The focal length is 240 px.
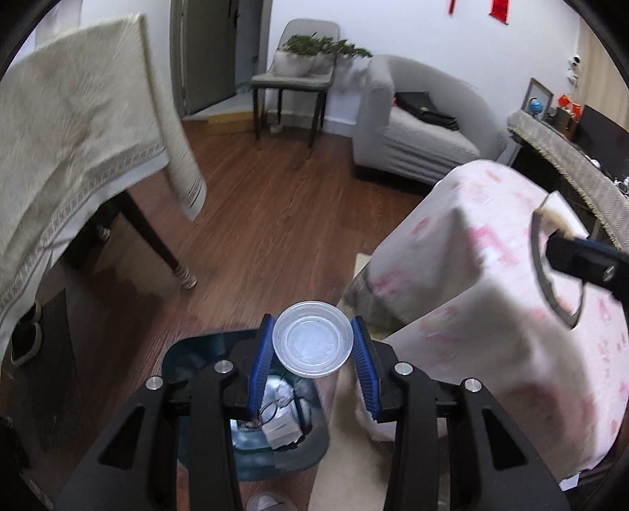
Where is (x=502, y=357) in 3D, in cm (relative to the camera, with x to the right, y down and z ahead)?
(13.3, 6.8, 12.1)

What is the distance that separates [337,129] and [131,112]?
151.5cm

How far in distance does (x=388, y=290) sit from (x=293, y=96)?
63.18 inches

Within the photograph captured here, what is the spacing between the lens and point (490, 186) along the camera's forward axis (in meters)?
0.237

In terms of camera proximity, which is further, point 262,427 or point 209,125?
point 209,125

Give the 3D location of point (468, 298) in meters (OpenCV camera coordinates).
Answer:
(0.118, 0.029, 0.156)

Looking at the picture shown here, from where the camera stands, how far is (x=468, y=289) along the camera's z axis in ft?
0.518

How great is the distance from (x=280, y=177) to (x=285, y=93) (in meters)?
0.802

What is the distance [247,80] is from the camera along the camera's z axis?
226.9 cm

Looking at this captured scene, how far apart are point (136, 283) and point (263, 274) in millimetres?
453

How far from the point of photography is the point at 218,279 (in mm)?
713

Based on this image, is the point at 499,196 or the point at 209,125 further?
the point at 209,125

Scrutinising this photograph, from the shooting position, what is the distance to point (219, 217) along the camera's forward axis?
0.883 meters

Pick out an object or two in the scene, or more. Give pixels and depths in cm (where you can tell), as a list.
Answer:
- core (536, 256)
- dark teal trash bin (177, 355): 31.7 cm
- grey armchair (413, 130): 85.7 cm
- clear plastic cup (312, 342)
- beige cloth (79, 137)

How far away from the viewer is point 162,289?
66.2cm

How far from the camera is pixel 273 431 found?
1.401 feet

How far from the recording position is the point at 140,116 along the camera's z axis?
241 millimetres
